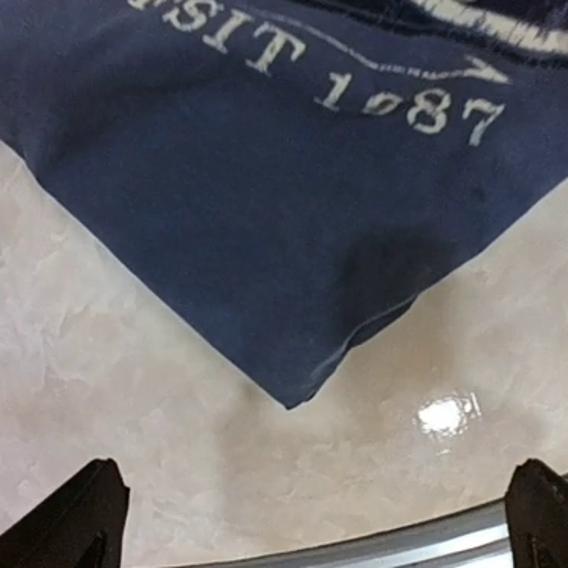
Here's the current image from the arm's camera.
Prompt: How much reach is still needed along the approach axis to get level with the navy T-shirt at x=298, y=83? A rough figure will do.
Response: 5 in

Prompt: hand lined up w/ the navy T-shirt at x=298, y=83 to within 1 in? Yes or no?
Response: no

